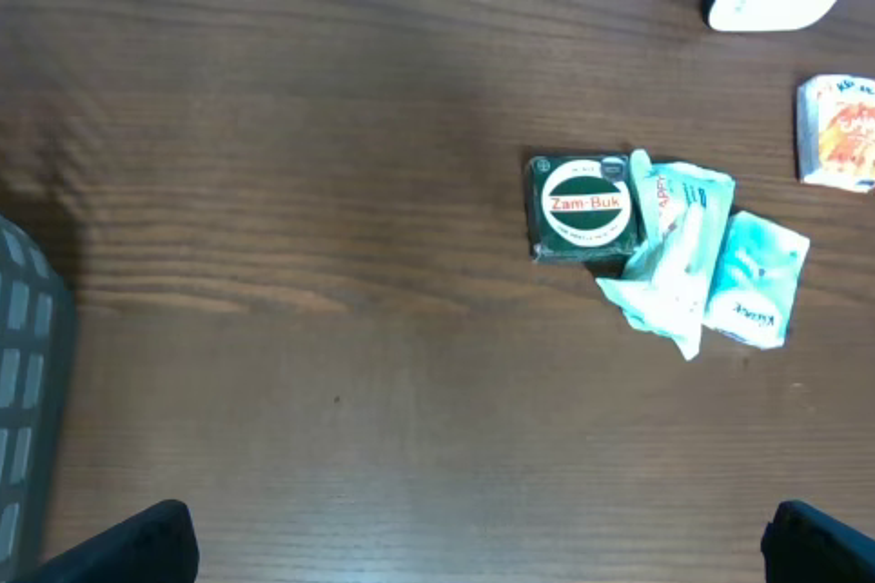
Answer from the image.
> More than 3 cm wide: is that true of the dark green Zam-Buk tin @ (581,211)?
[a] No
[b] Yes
b
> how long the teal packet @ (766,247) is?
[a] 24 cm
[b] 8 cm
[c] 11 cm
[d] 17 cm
b
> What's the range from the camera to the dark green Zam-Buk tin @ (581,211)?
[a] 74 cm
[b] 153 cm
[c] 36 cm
c
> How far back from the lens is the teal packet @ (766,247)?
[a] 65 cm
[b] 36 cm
b
